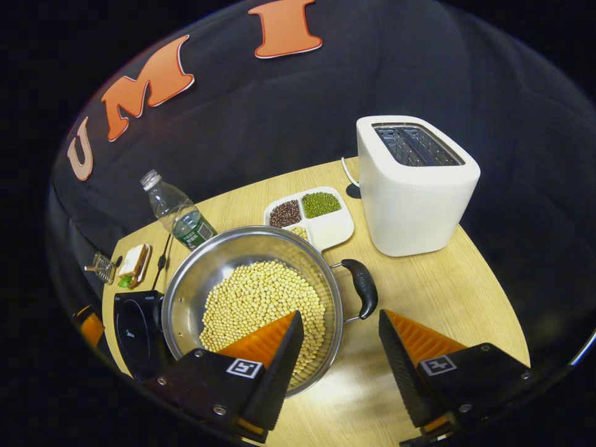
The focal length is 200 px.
Measured from the camera, the surface at x=223, y=233 is 29 cm away.
Measured from the camera, the surface at x=260, y=200 is 47 cm away.
Measured from the camera, the surface at x=244, y=269 is 31 cm away.
Measured from the camera, the surface at x=321, y=301 is 24 cm away.
Measured from the camera, the surface at x=472, y=327 is 15 cm away.
Measured from the camera, the surface at x=370, y=299 is 21 cm away.
In camera coordinates, the surface at x=256, y=351 has a depth of 9 cm.
The actual distance between the surface at x=321, y=301 and the surface at x=244, y=269 is close to 14 cm.
